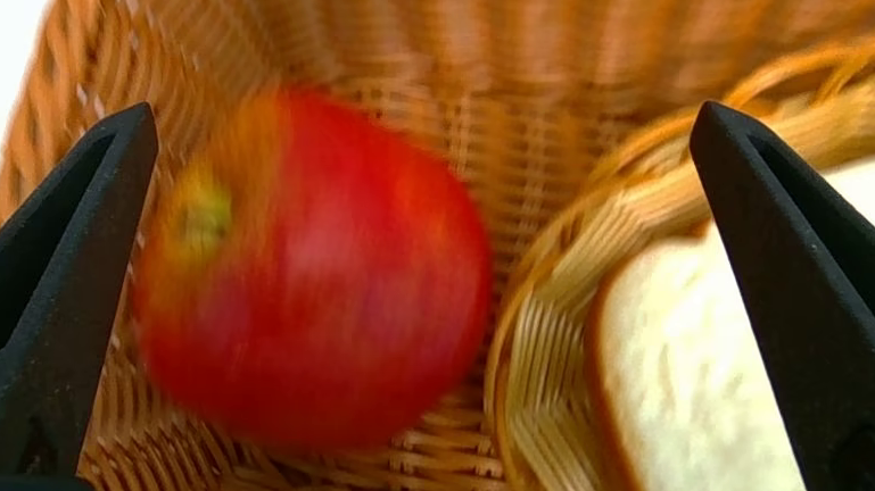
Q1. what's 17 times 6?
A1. 102

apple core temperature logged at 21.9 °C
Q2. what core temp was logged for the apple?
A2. The apple's core temperature was logged at 21.9 °C.

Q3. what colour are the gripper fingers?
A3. Black or very dark grey.

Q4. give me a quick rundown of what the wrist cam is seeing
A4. The camera looks down into a brown wicker basket holding a shiny red apple, which is a bit blurry. To the right is a smaller, paler woven basket with what looks like a slice of white bread in it. A dark gripper finger shows on each side of the frame.

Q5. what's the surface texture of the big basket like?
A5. It has a woven wicker texture with strands crossing over each other.

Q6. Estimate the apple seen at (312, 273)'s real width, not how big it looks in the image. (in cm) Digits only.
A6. 7.3

